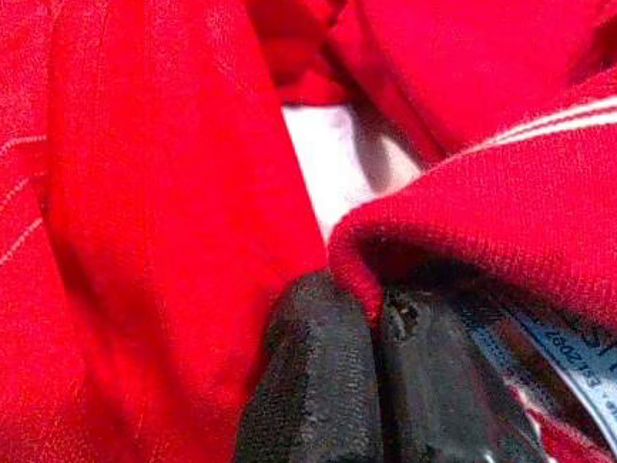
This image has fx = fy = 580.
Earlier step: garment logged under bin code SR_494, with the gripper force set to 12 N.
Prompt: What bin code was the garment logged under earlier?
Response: SR_494

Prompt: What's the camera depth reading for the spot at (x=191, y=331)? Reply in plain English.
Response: I'd say 9.2 cm.

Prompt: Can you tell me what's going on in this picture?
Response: Two dark, textured gripper fingertips are closed around or pressed against the edge of a bright red knitted fabric. More red fabric fills most of the view, some of it with thin white stripes, and a bit of white shows through a gap. At the lower right there is a pale blue strip with printed lettering.

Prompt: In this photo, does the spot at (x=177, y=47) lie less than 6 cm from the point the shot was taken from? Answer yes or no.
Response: No

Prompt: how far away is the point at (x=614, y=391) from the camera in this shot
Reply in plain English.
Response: Estimated at 8.1 cm.

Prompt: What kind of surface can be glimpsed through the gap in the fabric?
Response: A plain white surface

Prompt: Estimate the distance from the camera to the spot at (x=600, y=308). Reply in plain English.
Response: It's roughly 7.2 cm from the lens.

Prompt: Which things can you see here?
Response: Red fabric with white stripes, black gripper fingertips, a pale blue strip with lettering, a white patch

